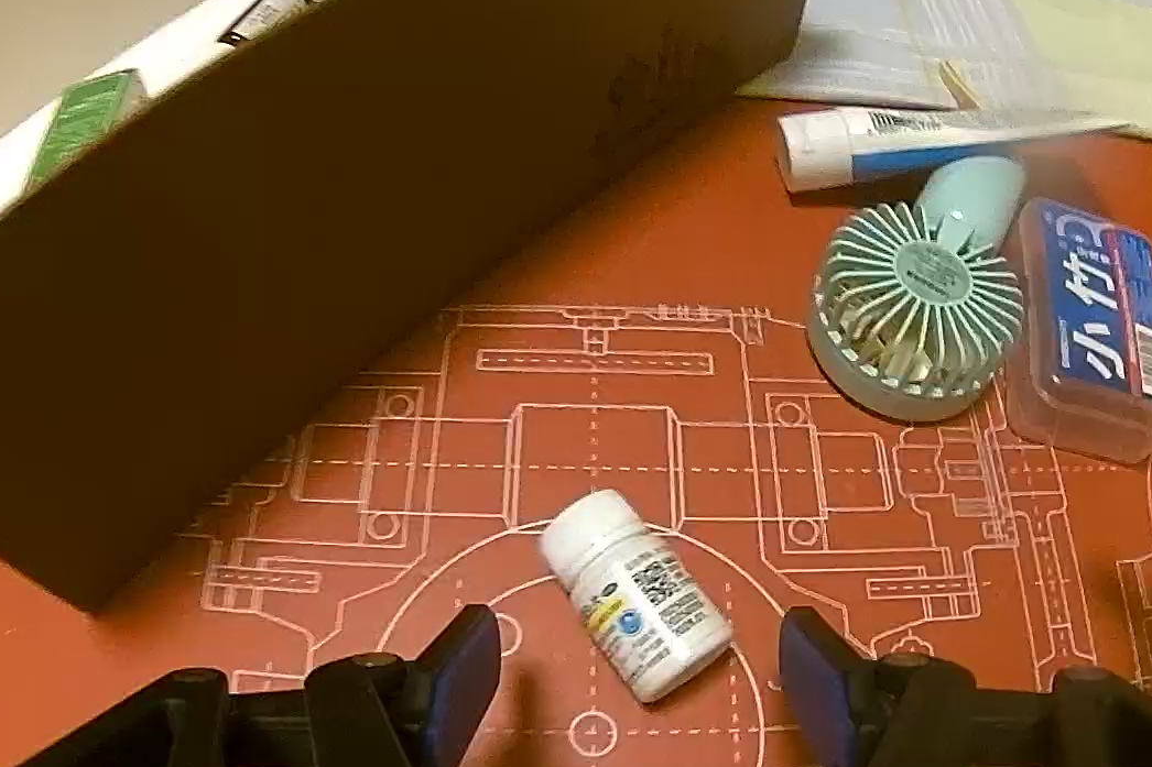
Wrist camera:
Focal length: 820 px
Input: Reading the photo as a north-up map, which of the small white pill bottle @ (645, 610) or the toothpaste tube @ (847, 143) would you reach first when walking in from its northern edge?
Output: the toothpaste tube
Input: Suppose the robot is aiming for the small white pill bottle @ (645, 610) but is positioned above the toothpaste tube @ (847, 143) by mistake. To fix this, should it move left or right?
Output: left
Input: If you trim the photo inward from its left edge, which gets cut off first, the toothpaste tube @ (847, 143) or the small white pill bottle @ (645, 610)?
Output: the small white pill bottle
Input: Compared with the toothpaste tube @ (847, 143), does the small white pill bottle @ (645, 610) have more room between it and the photo's bottom edge?
Output: no
Input: Comparing closeness to the camera, which of these claims is accurate: the toothpaste tube @ (847, 143) is nearer or the small white pill bottle @ (645, 610) is nearer?
Output: the small white pill bottle is nearer
